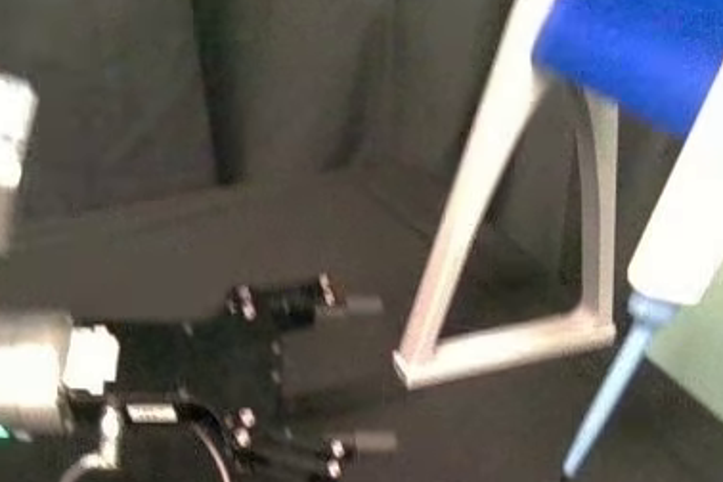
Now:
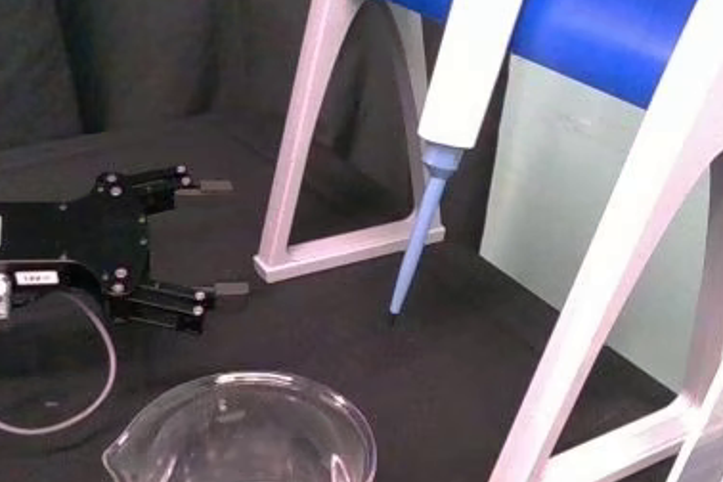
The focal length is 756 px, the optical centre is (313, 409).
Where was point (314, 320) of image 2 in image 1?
[461, 441]
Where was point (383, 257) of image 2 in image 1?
[546, 362]
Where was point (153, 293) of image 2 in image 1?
[284, 444]
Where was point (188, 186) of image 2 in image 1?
[331, 305]
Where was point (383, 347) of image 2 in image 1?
out of view
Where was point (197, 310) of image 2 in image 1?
[334, 470]
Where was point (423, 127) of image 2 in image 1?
[631, 266]
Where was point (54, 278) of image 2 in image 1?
[172, 414]
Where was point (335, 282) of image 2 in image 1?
[487, 390]
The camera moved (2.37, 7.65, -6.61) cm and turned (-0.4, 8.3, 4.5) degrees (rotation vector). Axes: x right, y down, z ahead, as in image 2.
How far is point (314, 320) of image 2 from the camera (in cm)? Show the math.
In image 1: (461, 441)
Lens distortion: small
Without the rotation = (461, 441) rotated by (0.4, -8.3, -4.5) degrees = (352, 428)
Shift in y = 428 - 320 = 108 px
Pixels from centre = 428 - 409 = 19 px
Depth = (focal length * move down - pixels from centre * move ahead) / shift = (756 * 7.65 - 19 * (-6.61)) / 108 = (5783.4 - (-125.59)) / 108 = 5908.99 / 108 = 54.7 cm
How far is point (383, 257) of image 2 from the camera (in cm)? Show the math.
In image 1: (546, 362)
Lens distortion: small
Without the rotation = (546, 362) rotated by (0.4, -8.3, -4.5) degrees = (426, 345)
Shift in y = 345 - 257 = 88 px
Pixels from centre = 345 - 409 = -64 px
Depth = (focal length * move down - pixels from centre * move ahead) / shift = (756 * 7.65 - (-64) * (-6.61)) / 88 = (5783.4 - 423.04) / 88 = 5360.36 / 88 = 60.9 cm
